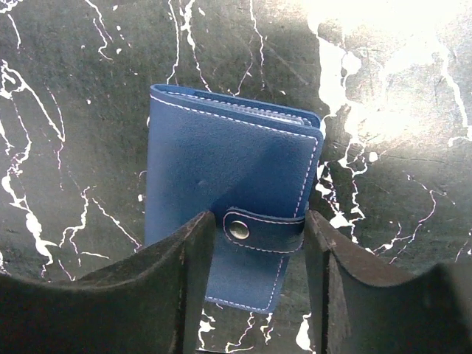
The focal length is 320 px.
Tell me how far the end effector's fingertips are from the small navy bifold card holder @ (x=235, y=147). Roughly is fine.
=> approx. 4 centimeters
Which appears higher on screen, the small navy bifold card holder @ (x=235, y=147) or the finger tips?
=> the small navy bifold card holder @ (x=235, y=147)
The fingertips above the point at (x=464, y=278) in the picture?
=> yes
